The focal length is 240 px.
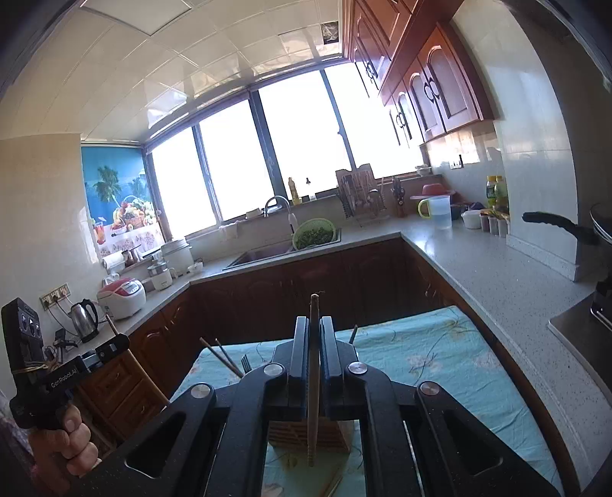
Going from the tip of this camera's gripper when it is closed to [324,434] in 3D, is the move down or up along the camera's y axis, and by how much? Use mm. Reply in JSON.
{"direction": "down", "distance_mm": 205}

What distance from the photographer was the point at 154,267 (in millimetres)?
1442

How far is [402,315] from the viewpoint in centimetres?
138.3

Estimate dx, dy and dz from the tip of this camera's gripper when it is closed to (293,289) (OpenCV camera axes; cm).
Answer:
(-10.3, 13.2, 128.8)

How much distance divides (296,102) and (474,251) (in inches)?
72.03

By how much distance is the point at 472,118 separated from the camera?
0.564m

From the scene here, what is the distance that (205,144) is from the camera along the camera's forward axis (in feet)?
6.262

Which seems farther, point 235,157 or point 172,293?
point 235,157

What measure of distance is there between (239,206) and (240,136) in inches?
26.11

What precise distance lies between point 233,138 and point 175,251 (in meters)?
1.136

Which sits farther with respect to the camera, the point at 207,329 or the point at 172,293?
the point at 207,329

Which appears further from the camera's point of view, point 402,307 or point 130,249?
point 130,249

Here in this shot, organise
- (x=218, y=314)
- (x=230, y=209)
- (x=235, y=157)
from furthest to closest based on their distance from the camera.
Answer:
(x=230, y=209)
(x=235, y=157)
(x=218, y=314)

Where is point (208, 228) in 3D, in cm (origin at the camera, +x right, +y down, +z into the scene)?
(-99.0, -32.5, 211.0)

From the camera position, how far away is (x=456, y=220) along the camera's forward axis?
1122mm

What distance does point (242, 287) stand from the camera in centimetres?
145.6

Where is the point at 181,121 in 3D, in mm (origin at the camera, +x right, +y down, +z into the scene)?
(-1308, -1416, 1797)

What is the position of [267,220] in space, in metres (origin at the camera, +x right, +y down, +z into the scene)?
(-0.349, -0.334, 1.864)

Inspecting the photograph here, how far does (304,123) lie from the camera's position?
1.763 m

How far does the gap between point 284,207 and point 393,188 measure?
33.31 inches

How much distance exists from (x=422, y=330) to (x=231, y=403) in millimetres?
545

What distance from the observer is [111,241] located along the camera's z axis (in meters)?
1.446

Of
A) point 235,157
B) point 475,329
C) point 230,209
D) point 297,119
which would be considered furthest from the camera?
point 230,209

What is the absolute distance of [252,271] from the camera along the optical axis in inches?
55.64

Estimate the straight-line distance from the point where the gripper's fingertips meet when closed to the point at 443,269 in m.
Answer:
0.677

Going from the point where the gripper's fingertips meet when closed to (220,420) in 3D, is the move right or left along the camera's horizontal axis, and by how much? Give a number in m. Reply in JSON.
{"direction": "left", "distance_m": 0.029}

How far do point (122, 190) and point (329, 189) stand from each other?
75.81 inches
